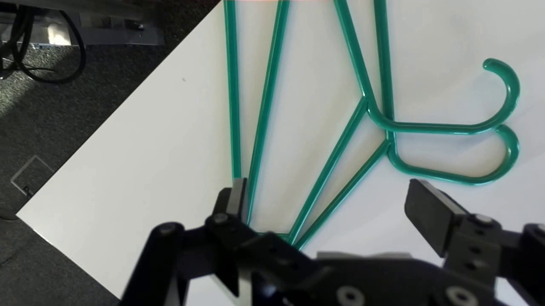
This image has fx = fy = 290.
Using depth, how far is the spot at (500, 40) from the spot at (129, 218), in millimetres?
That's roughly 390 millimeters.
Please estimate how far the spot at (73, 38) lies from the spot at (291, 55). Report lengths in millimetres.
Estimated: 672 millimeters.
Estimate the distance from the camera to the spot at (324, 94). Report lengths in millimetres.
It's roughly 258 millimeters from the lens.
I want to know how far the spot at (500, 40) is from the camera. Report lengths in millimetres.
Looks like 231 millimeters.
